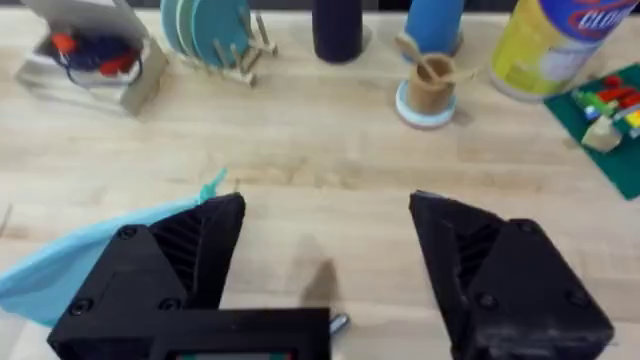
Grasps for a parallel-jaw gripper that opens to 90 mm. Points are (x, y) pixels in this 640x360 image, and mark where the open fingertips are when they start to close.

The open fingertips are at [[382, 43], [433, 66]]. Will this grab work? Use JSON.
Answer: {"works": true}

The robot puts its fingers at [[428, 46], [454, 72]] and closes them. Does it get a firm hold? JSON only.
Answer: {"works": false, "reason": "slips"}

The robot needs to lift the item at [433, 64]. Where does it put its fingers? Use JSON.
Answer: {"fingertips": [[435, 50], [470, 97]]}

